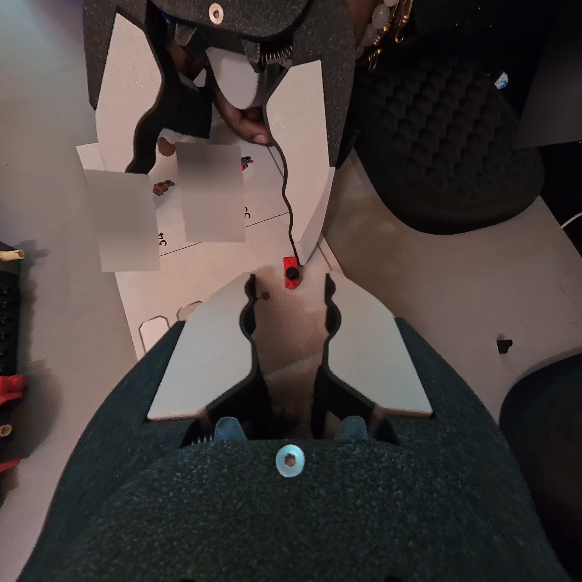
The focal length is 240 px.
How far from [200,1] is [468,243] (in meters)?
0.194

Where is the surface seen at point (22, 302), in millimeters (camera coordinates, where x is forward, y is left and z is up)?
(135, 149, -7)

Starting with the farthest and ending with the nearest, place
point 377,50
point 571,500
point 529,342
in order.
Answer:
point 377,50
point 529,342
point 571,500

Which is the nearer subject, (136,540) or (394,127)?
(136,540)

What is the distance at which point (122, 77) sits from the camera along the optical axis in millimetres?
110

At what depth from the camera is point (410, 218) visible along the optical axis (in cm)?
16.8

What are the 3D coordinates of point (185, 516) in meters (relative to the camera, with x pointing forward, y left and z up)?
(0.043, 0.018, -0.040)

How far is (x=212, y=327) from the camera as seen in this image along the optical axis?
9.0 cm

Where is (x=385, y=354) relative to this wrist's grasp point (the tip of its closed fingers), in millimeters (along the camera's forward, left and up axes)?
(-67, -30, -29)

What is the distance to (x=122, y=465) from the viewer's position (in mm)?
53

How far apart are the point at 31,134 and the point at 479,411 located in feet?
0.935

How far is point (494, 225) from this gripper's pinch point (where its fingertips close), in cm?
15.8

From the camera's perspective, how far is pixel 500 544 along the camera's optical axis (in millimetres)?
39

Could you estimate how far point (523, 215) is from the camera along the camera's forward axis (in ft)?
0.599

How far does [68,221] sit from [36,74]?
134 millimetres

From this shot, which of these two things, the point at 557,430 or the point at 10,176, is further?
the point at 10,176

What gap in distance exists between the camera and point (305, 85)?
105 mm

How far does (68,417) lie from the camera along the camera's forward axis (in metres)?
0.122

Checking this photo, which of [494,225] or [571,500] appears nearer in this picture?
[571,500]

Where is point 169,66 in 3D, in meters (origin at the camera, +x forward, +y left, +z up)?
(0.113, 0.056, 0.104)

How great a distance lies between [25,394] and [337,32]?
0.218 meters

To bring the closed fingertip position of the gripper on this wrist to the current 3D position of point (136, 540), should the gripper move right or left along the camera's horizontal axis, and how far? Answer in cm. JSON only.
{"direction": "left", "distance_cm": 2.5}

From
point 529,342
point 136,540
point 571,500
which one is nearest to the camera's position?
point 136,540

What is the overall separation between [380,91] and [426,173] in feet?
0.251

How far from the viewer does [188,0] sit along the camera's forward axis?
94mm

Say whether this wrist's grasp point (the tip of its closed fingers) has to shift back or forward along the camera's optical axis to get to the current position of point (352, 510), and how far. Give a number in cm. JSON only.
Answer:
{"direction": "back", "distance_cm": 10.1}

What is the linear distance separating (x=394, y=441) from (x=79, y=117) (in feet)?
0.870
